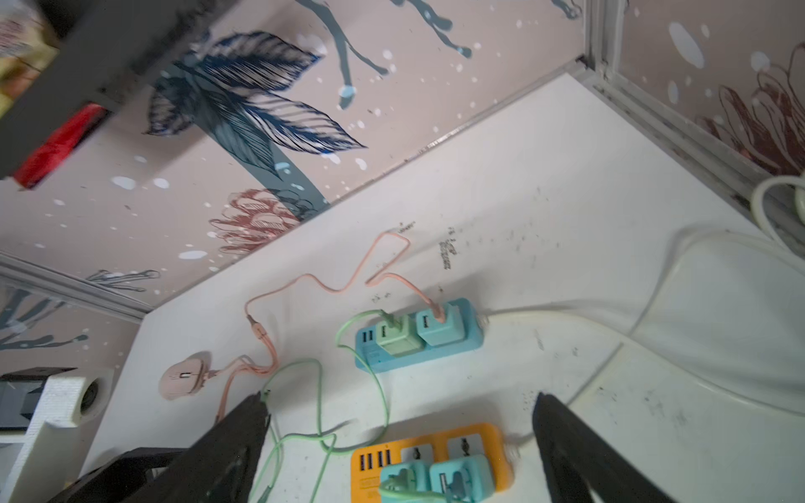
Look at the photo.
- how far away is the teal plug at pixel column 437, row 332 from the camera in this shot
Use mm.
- The depth is 284mm.
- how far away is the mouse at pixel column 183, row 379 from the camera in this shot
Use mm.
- The depth is 501mm.
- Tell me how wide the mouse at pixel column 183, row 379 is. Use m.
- That'd be about 0.062m.
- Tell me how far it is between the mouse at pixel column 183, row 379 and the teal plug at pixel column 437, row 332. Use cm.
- That's roughly 49.6cm.
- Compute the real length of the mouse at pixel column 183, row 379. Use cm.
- It's 9.1cm long.
